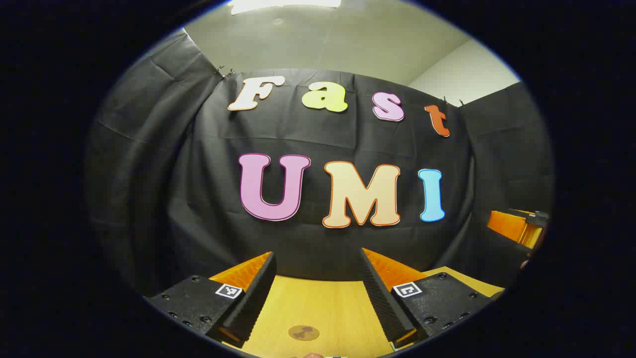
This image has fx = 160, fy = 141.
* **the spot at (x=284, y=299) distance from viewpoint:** 17.4 in
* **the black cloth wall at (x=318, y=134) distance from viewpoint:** 28.8 in
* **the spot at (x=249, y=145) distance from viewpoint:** 27.6 in
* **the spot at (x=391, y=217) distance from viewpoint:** 24.7 in
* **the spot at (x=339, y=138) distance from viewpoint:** 28.7 in
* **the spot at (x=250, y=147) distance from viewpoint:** 27.5 in
